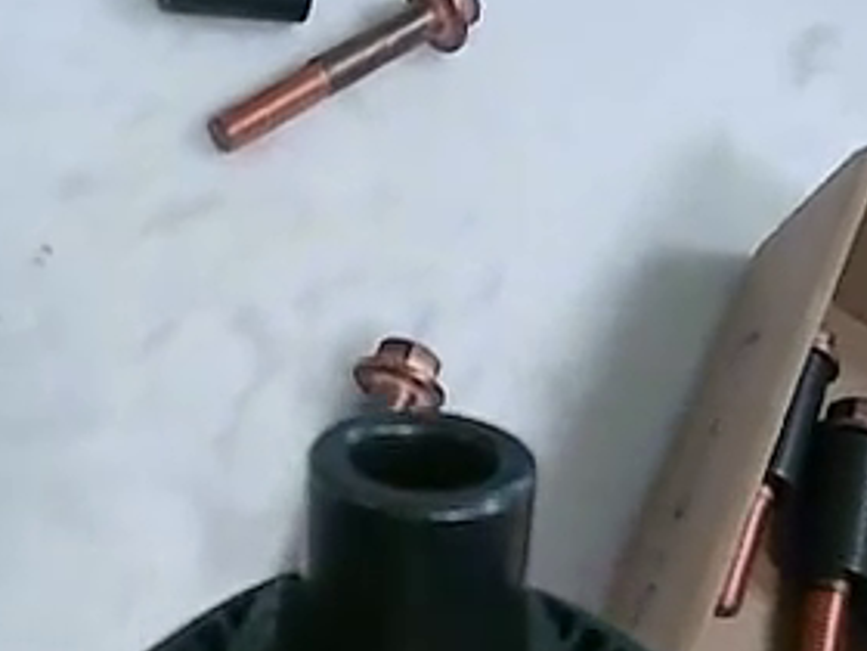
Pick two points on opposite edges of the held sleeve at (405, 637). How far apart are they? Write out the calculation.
Physical span ~ 2.3 cm
Opposite edges: (277, 641), (534, 634)
Span in the image = sqrt((534 - 277)**2 + (641 - 634)**2) = 257 px
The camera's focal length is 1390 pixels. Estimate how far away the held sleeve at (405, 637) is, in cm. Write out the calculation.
Depth = focal length * physical span / span in the image = 1390 * 2.3 / 257 = 12.4 cm
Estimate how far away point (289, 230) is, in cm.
33.1
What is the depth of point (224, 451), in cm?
30.3
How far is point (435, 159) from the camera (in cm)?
35.2
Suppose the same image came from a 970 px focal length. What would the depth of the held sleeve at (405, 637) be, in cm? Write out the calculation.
Depth = focal length * physical span / span in the image = 970 * 2.3 / 257 = 8.7 cm
